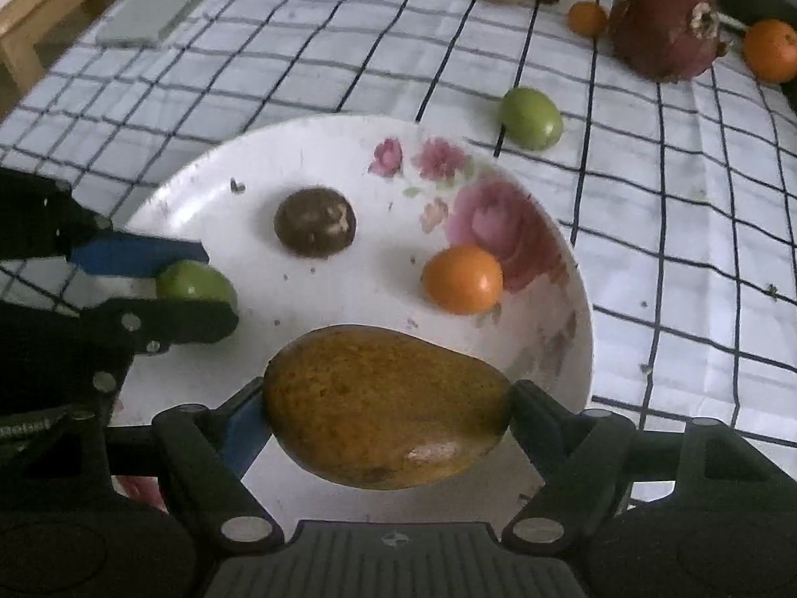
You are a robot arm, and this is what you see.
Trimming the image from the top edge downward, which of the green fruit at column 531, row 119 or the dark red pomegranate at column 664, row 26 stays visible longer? The green fruit
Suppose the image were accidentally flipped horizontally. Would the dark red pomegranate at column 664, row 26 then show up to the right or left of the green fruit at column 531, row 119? Left
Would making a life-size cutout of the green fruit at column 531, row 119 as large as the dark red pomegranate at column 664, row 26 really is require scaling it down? No
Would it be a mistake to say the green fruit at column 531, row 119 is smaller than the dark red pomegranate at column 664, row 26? No
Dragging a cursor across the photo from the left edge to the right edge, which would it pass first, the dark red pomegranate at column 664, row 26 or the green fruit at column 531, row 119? The green fruit
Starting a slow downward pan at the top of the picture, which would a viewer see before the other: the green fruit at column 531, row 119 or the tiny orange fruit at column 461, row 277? The green fruit
